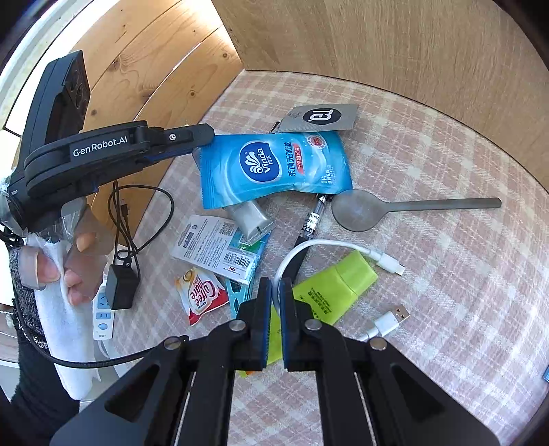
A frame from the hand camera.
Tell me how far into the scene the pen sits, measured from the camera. 16.8 cm
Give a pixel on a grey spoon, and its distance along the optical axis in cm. <395, 208>, 14.6 cm
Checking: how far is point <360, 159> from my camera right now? 16.8 cm
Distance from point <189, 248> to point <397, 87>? 27.9 cm
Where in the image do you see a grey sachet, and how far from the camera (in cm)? <319, 118>, 17.7 cm
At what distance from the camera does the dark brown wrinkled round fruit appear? I don't see the dark brown wrinkled round fruit anywhere in the frame.
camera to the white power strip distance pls 25.3 cm
